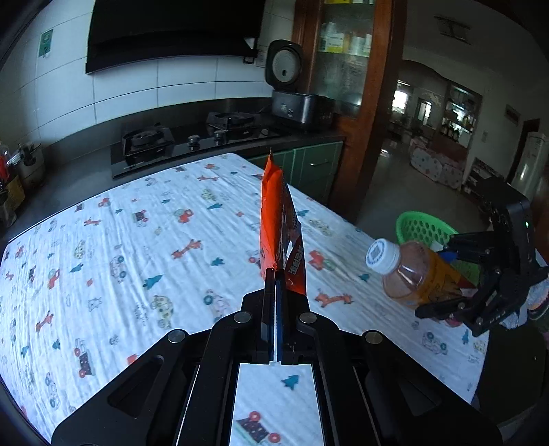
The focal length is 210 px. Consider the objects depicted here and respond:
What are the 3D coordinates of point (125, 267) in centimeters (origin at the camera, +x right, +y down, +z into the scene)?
(-22.1, 6.7, 24.7)

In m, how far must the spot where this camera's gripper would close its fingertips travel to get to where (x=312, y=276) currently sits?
0.163

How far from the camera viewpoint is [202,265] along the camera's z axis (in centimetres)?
27.4

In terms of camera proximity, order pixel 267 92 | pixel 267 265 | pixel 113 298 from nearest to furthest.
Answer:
1. pixel 267 265
2. pixel 113 298
3. pixel 267 92

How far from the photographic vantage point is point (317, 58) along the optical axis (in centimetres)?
101.6

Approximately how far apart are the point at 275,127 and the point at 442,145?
440.6cm

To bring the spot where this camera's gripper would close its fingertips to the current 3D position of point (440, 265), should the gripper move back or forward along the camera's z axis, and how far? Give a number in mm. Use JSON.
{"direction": "forward", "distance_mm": 23}

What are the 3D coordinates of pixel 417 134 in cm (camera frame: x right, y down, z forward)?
(350.0, -216.2, 406.1)

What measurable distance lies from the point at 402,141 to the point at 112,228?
19.358 feet

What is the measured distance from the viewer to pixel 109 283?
0.219m

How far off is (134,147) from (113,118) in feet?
1.025

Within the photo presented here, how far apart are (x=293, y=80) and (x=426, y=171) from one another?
3.249 m

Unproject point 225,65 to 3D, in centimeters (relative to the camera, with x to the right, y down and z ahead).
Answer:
(-27.4, -84.8, 89.6)

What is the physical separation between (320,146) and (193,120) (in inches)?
26.42

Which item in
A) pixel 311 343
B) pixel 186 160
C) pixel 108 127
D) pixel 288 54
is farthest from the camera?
pixel 288 54

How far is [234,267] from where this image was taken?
0.279 metres

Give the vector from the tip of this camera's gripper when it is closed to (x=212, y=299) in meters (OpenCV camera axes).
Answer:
(-0.077, 0.059, 0.105)

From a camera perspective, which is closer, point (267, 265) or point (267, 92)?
point (267, 265)

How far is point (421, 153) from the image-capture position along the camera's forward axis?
3010mm

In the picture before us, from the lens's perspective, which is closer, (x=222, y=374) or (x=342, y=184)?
(x=222, y=374)

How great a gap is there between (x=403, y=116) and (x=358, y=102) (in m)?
4.807

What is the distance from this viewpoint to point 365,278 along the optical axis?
0.930 feet

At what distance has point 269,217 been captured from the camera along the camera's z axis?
0.440 ft

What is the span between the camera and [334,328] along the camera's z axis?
0.234 ft

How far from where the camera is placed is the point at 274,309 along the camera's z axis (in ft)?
0.287

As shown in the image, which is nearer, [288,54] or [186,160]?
[186,160]

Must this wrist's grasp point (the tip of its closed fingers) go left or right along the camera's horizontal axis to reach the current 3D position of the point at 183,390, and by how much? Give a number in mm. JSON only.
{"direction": "left", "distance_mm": 29}
